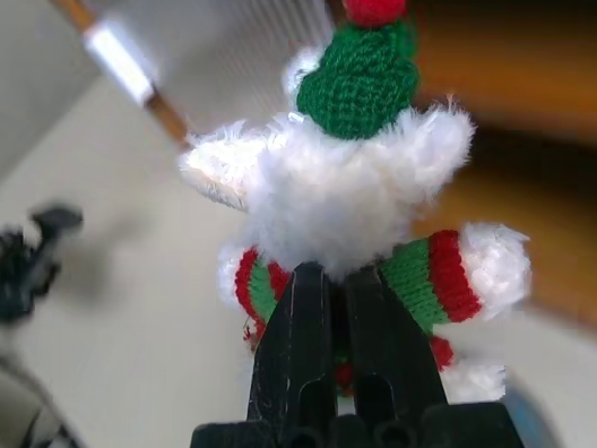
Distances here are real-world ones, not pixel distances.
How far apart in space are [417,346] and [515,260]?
0.150 feet

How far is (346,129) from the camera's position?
10.1 cm

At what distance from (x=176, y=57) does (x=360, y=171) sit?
269 millimetres

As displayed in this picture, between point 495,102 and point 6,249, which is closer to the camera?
point 495,102

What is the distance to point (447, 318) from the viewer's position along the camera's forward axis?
0.114 meters

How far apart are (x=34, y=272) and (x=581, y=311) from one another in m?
0.424

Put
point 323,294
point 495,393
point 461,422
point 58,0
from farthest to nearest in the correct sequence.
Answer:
1. point 58,0
2. point 495,393
3. point 323,294
4. point 461,422

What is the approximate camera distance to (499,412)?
0.062 metres

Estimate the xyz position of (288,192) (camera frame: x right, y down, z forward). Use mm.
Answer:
(-2, -7, 104)

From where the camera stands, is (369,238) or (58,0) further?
(58,0)

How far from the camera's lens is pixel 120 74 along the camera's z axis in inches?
13.63

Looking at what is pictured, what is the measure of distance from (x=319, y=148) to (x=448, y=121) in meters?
0.029

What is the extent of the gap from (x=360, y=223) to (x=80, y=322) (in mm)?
422

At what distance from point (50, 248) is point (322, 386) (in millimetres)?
393

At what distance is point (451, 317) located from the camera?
113 mm

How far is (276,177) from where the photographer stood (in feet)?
0.344

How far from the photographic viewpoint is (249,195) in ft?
0.381

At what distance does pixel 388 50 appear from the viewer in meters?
0.097

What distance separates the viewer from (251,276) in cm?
13.7

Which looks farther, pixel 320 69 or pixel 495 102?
pixel 495 102

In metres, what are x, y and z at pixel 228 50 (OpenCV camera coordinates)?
(-0.043, -0.107, 0.275)

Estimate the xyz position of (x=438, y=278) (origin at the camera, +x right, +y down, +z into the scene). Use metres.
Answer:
(0.034, 0.014, 0.110)

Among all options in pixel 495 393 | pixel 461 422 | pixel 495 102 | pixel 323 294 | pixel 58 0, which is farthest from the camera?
pixel 58 0
